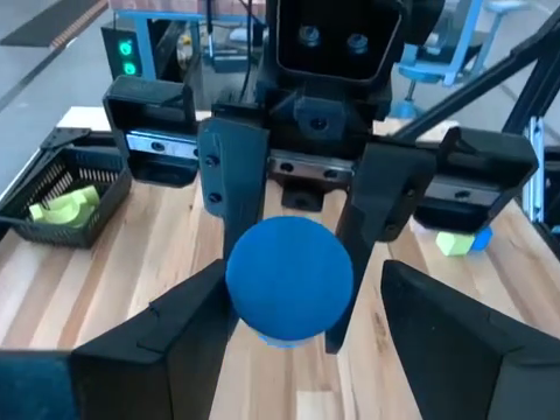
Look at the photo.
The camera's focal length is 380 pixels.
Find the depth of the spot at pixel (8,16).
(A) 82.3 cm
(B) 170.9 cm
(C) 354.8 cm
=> (C) 354.8 cm
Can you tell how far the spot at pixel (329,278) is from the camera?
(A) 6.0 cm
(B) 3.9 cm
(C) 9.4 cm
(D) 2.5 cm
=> (C) 9.4 cm
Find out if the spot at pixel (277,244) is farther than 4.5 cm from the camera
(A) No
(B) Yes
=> (B) Yes
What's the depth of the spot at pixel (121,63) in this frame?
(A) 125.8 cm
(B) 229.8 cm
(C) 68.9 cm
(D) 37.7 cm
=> (B) 229.8 cm
